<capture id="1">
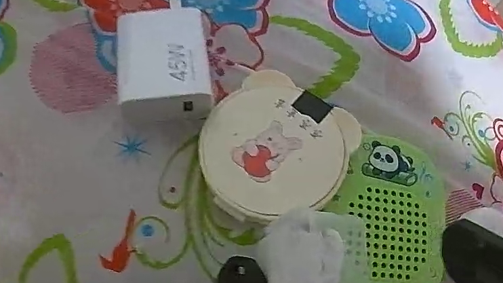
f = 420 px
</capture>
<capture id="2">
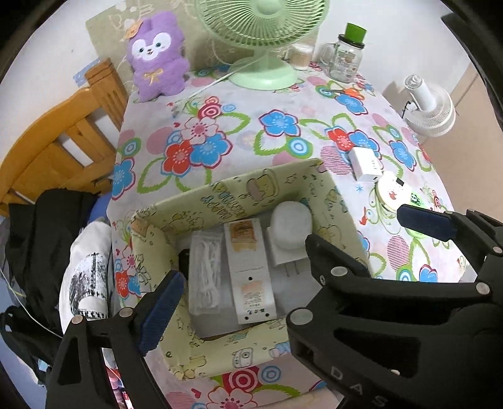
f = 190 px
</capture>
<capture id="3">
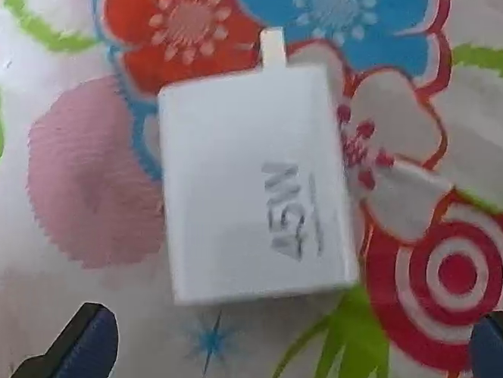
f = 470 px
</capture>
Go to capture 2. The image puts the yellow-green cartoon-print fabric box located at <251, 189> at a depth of 0.185 meters.
